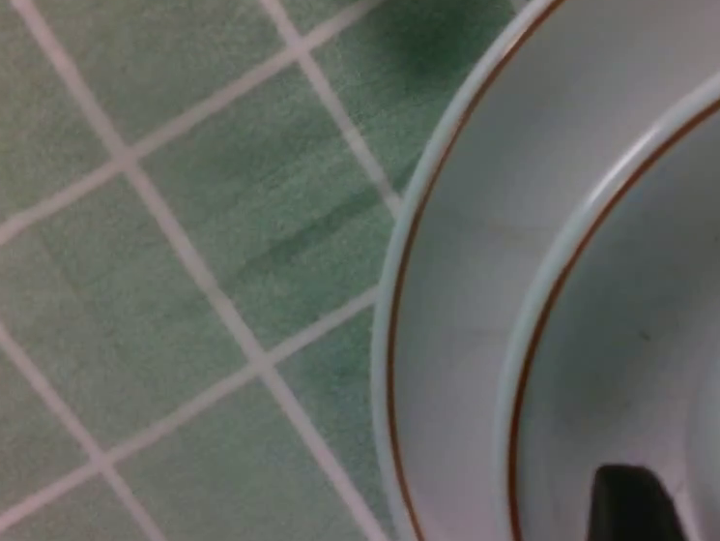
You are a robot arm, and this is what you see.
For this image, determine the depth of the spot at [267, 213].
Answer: The depth is 17.1cm.
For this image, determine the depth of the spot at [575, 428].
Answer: The depth is 15.9cm.
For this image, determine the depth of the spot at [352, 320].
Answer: The depth is 17.2cm.
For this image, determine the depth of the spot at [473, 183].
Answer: The depth is 15.2cm.
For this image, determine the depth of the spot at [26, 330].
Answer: The depth is 17.8cm.
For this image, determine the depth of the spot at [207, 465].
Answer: The depth is 17.9cm.
